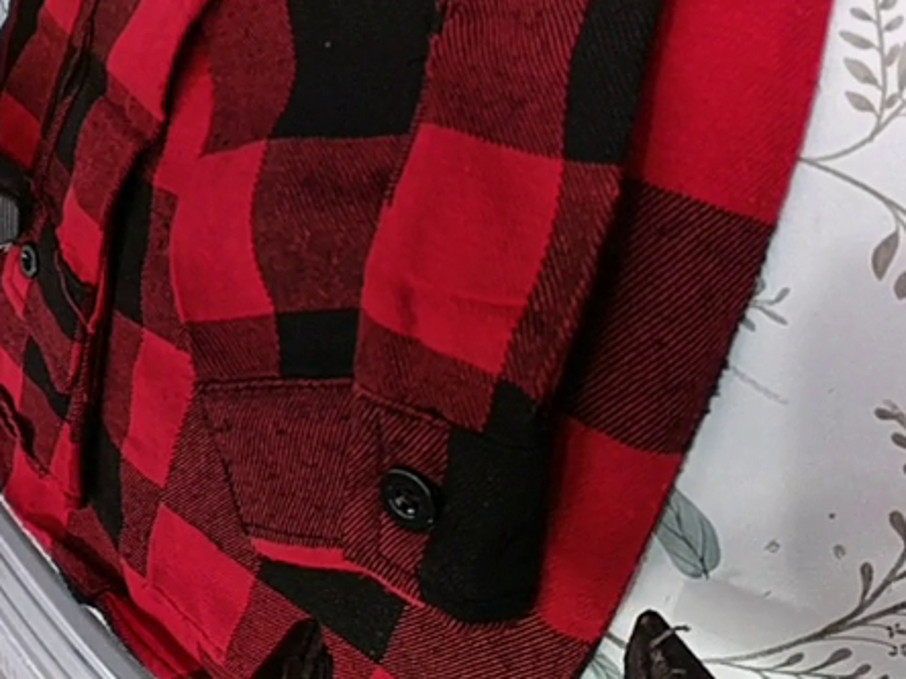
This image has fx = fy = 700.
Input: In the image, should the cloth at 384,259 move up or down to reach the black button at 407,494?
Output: Down.
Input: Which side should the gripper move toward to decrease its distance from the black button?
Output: Left.
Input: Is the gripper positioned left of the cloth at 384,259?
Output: No.
